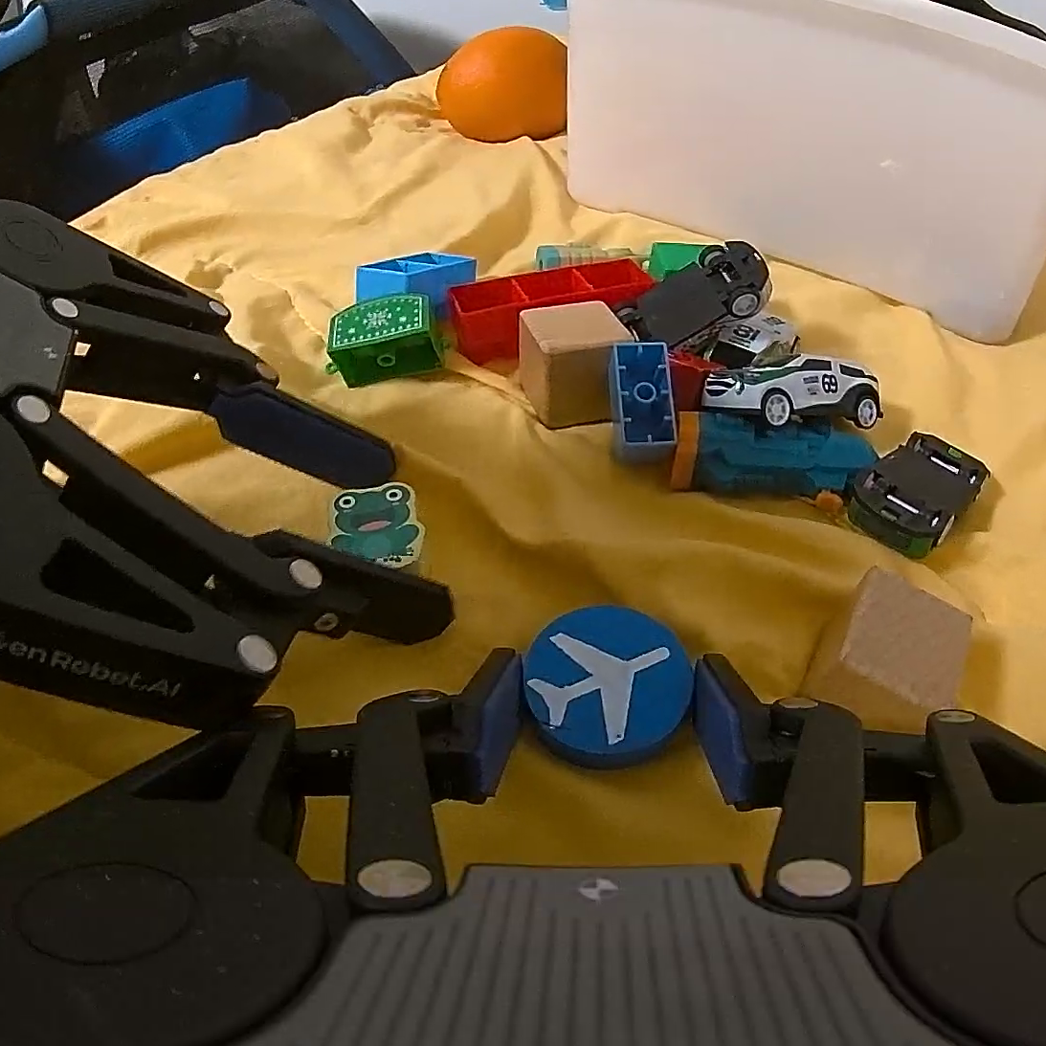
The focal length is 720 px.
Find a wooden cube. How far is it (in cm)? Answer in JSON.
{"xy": [567, 342], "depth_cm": 20.9}
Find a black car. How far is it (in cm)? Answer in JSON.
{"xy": [912, 497], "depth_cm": 18.7}
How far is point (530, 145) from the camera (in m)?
0.381
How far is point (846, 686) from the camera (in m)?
0.141
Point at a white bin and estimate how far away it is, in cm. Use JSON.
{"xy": [896, 143], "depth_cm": 24.8}
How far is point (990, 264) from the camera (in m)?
0.262
